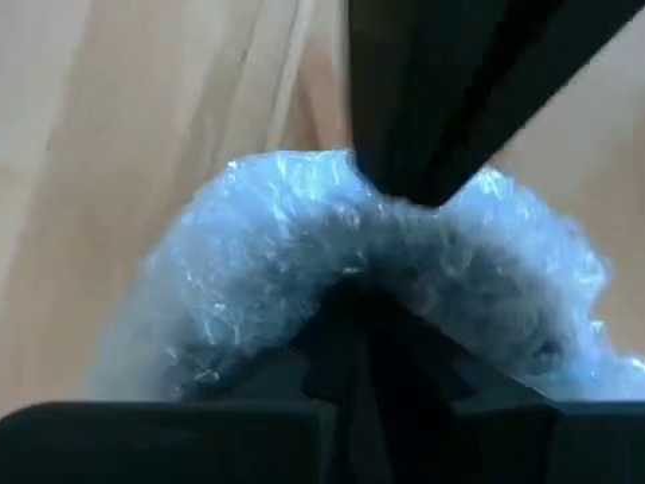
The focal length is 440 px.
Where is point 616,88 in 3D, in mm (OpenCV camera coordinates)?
(128, -67, 185)

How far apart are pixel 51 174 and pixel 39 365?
6.8 cm

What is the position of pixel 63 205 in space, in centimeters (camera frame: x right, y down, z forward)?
(-9.4, -1.3, 16.0)

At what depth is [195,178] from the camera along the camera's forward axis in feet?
0.543

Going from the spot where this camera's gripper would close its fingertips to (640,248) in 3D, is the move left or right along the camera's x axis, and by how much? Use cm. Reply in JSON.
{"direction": "right", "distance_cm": 12.1}

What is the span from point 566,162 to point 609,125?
27 millimetres

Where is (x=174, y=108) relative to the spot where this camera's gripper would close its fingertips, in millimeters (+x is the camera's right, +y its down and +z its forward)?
(-69, -70, 59)

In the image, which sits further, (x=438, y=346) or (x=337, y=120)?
(x=337, y=120)

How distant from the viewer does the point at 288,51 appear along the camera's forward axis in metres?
0.174

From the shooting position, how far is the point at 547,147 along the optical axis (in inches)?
7.08

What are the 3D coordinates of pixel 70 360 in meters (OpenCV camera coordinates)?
(-0.089, 0.042, 0.155)

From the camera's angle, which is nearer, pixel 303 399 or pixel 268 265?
pixel 303 399

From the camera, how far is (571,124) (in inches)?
7.16

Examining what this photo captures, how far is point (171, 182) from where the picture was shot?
0.539 feet

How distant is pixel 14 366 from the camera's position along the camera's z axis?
0.153 metres

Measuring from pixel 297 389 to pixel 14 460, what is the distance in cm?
3.3

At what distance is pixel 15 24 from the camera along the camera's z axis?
165 mm

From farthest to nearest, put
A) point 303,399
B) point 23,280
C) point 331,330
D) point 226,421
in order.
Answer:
point 23,280, point 331,330, point 303,399, point 226,421

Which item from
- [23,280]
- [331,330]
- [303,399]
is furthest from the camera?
[23,280]

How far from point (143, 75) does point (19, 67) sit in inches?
1.75

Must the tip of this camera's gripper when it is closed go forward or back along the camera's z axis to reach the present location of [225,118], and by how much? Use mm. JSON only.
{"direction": "forward", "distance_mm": 60}

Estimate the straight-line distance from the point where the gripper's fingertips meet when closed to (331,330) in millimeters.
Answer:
29

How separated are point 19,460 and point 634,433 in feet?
0.170

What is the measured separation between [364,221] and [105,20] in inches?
5.48

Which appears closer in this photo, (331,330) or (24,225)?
(331,330)

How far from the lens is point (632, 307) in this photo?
0.579 ft

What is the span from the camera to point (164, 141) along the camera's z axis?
16.6cm
